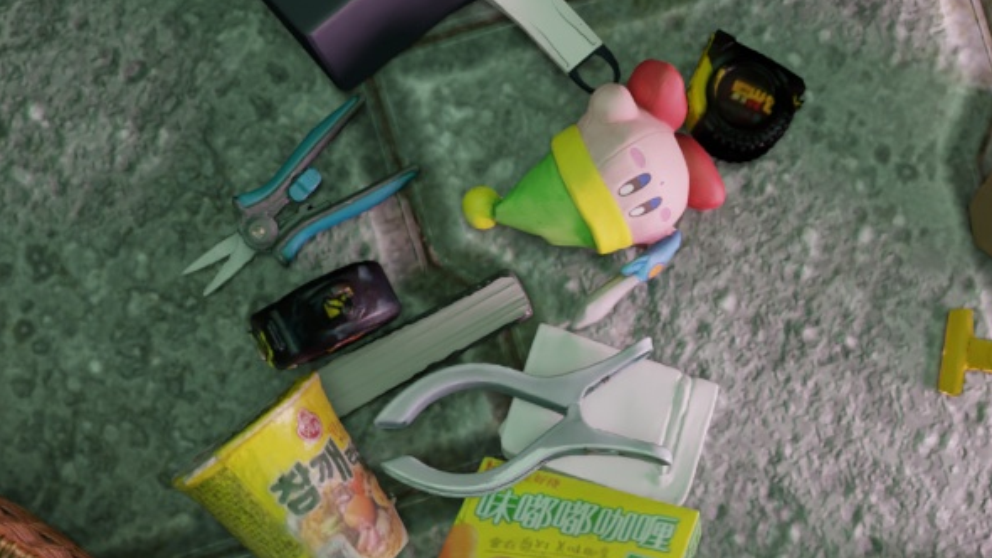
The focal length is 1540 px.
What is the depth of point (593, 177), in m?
0.837
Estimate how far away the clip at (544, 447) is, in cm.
86.4
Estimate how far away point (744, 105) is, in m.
0.882
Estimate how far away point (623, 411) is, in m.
0.880
